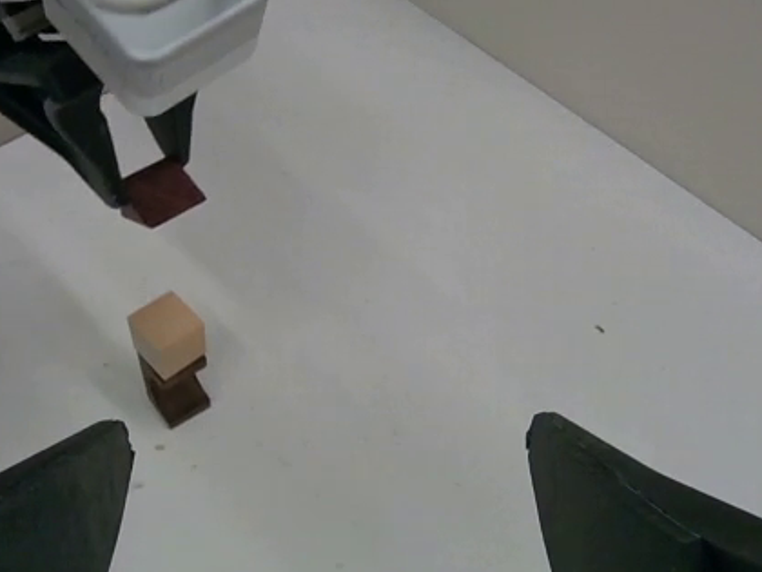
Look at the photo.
In order to be centred horizontally, the tan cube at pixel 166,329 would have to be shifted to the right.
The answer for where the tan cube at pixel 166,329 is vertically in the image relative to the dark brown block at pixel 158,193 is down.
to get centred horizontally in the frame, the dark brown block at pixel 158,193 needs to go right.
